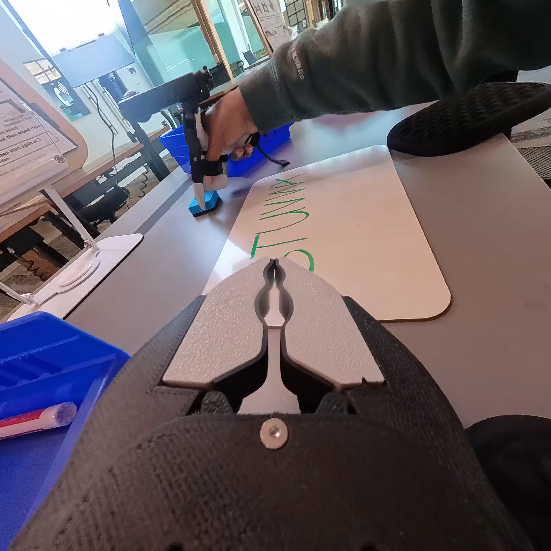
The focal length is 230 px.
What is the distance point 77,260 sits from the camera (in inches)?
18.61

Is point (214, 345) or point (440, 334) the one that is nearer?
point (214, 345)

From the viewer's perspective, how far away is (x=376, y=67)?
26.3cm

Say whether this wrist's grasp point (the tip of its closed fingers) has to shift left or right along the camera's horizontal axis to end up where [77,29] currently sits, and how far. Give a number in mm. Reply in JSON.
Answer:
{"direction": "left", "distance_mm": 481}

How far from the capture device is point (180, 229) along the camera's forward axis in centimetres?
41.7

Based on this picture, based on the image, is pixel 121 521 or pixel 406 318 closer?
pixel 121 521

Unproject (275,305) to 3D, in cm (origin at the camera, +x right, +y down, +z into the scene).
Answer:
(0.0, 2.8, 21.6)

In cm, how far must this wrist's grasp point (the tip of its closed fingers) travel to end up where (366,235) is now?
13.8

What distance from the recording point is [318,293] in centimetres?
9.8

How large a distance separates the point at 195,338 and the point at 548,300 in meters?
0.210

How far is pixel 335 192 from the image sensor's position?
31.8 centimetres

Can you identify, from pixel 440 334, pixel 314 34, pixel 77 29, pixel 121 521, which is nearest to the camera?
pixel 121 521

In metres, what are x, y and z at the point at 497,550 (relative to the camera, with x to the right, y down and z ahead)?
(0.035, 0.044, 0.037)

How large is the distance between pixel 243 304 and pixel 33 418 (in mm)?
243

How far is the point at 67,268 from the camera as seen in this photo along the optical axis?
468 mm

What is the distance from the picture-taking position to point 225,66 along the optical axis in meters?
4.330

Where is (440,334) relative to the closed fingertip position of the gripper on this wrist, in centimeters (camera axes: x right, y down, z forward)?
(11.0, 4.8, 0.9)

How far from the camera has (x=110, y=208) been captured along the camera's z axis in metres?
2.169

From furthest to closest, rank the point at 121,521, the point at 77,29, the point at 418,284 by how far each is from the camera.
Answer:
the point at 77,29
the point at 418,284
the point at 121,521

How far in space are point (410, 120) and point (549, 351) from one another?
35.4cm

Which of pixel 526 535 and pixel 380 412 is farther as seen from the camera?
pixel 526 535

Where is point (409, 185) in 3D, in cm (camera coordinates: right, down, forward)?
(15.7, -10.6, 27.2)

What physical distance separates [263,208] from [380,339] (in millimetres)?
311

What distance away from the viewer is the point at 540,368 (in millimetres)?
125

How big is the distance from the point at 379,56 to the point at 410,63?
0.034m

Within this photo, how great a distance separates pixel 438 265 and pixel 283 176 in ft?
1.011

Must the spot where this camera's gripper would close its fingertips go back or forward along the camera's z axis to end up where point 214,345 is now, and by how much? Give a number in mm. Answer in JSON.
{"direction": "back", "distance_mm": 70}
